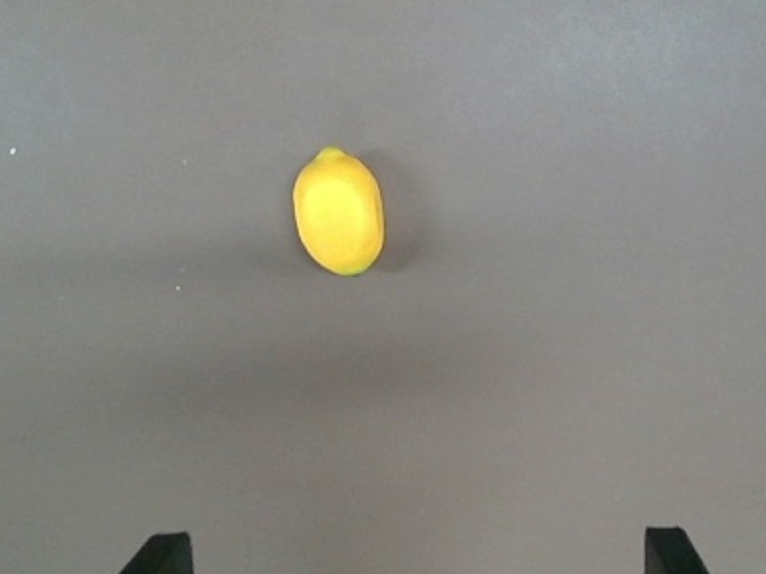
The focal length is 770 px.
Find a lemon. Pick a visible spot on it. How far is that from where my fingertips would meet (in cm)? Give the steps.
Where the fingertips would meet: at (419, 543), depth ≈ 16.4 cm
Lemon: at (335, 191), depth ≈ 51.9 cm
Forward = object depth - fingertip depth = 51.9 - 16.4 = 35.5 cm
Right of the fingertips ≈ -8.0 cm
Down from the fingertips ≈ -10.9 cm
Distance = √(forward² + right² + down²) = √(35.5² + (-8.0)² + (-10.9)²) = 38.0 cm
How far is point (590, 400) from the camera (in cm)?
60.0
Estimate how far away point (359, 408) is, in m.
0.607
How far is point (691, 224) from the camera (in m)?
0.572
